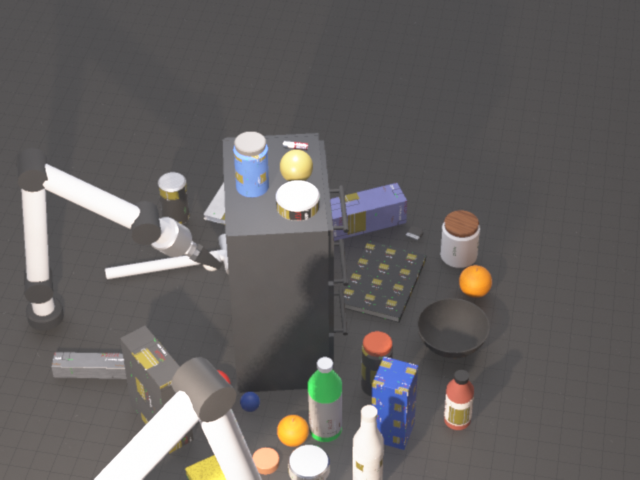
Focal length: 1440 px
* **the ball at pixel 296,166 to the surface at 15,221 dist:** 3.2 feet.
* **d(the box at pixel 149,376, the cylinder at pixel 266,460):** 1.0 feet.
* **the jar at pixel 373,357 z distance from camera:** 9.9 feet.
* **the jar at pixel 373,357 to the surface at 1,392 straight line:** 2.7 feet.
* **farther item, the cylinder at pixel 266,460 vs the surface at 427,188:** The surface at 427,188.
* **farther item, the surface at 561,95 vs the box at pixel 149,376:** The surface at 561,95.
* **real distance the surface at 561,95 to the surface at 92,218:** 4.2 feet.
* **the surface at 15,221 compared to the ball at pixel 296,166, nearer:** The ball at pixel 296,166.
